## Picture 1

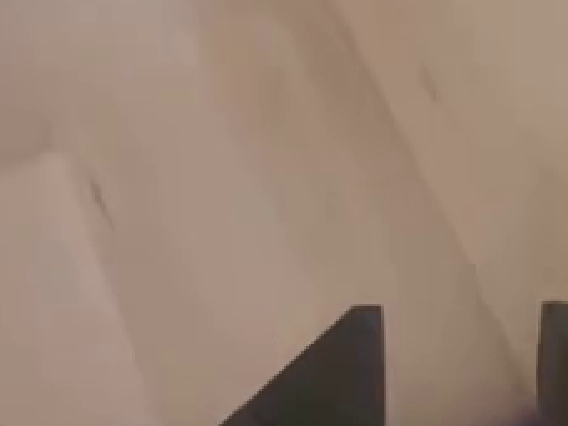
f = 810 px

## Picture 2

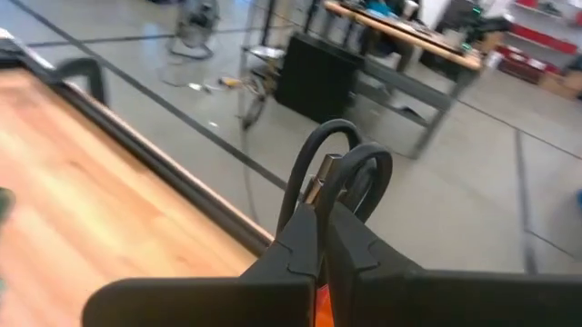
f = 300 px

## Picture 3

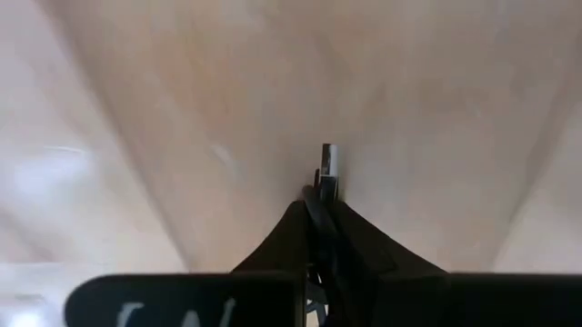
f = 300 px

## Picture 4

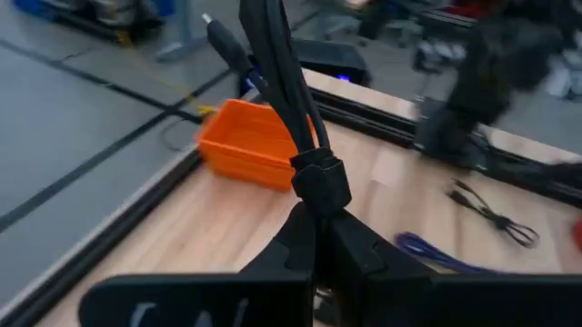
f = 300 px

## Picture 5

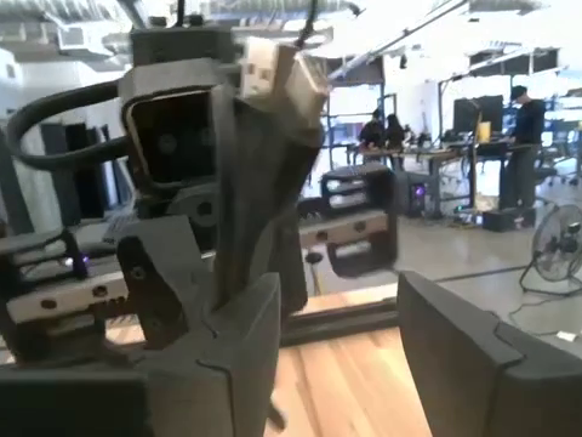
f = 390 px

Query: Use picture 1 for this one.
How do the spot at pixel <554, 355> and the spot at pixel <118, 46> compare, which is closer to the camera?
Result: The spot at pixel <554, 355>.
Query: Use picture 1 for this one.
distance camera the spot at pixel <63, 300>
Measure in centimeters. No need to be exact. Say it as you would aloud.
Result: Twenty-four centimetres.
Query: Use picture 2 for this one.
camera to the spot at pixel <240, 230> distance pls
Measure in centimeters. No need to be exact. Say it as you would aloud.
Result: Thirty-seven centimetres.
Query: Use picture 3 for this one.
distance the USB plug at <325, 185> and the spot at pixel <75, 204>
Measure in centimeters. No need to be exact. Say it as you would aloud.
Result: Ten centimetres.
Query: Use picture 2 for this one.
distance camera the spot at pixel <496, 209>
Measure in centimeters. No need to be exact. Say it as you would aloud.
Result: Two hundred twenty-five centimetres.
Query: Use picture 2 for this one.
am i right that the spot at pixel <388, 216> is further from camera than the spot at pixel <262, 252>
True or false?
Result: True.
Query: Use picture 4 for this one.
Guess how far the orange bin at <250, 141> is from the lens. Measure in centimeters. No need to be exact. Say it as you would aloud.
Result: Forty-nine centimetres.
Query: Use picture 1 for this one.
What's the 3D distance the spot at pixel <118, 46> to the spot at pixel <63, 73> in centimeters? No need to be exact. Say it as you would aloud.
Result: Two centimetres.
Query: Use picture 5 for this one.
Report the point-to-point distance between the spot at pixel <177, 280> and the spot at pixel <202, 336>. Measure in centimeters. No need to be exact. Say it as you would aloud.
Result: Nine centimetres.
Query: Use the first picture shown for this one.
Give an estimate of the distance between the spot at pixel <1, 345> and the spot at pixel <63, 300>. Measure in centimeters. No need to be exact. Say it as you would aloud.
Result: Two centimetres.
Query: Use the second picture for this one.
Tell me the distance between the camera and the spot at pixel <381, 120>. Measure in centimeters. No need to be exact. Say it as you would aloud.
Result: Two hundred eighty-nine centimetres.
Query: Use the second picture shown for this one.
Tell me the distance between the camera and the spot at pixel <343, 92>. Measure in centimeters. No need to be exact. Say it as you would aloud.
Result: Two hundred thirty-two centimetres.
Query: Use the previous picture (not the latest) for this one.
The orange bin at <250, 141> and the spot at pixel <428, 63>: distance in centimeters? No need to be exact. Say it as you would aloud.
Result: Twenty-eight centimetres.
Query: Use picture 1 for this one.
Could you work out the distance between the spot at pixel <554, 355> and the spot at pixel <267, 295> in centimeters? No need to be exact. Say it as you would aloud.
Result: Fourteen centimetres.
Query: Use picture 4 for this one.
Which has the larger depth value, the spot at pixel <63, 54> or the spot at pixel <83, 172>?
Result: The spot at pixel <63, 54>.
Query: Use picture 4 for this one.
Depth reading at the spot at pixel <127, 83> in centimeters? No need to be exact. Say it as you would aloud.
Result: Two hundred fourteen centimetres.
